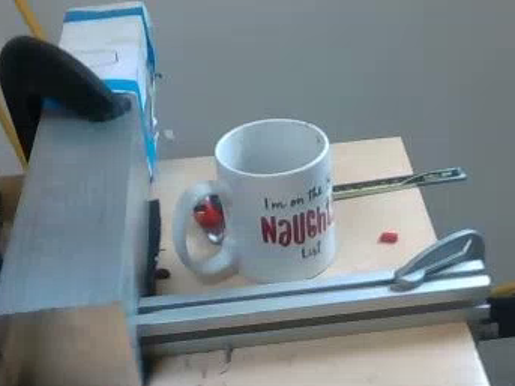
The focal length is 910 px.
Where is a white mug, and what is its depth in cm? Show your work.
Location: (275, 185)
Edges: (176, 206), (330, 197)
Apparent size = √((330 − 176)² + (206 − 197)²) = 154 px
Actual size ≈ 10.9 cm
Distance = focal length × actual size / apparent size = 910 × 10.9 / 154 = 64.4 cm
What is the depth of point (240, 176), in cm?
61.8
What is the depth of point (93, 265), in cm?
57.1
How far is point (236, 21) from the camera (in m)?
1.20
